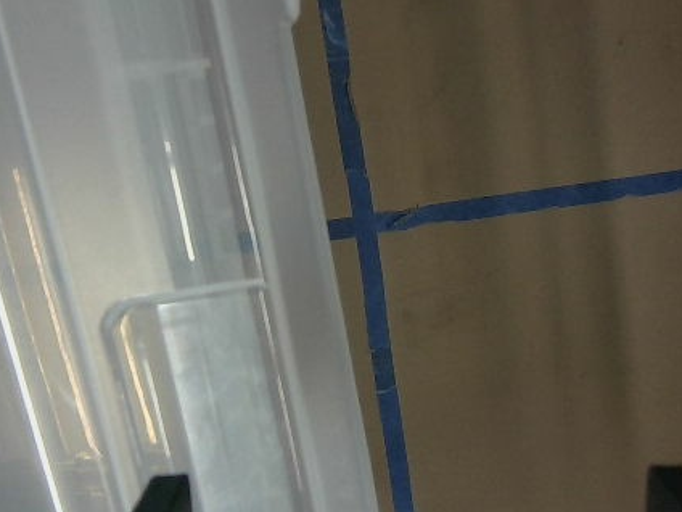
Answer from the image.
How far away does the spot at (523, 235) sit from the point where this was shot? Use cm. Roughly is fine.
35 cm
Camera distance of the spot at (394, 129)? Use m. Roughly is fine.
0.33 m
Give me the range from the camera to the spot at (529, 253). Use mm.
349 mm
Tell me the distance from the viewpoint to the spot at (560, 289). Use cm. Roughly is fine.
35 cm
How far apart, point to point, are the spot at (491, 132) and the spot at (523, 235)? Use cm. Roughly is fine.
5 cm
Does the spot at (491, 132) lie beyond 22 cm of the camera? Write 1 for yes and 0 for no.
1
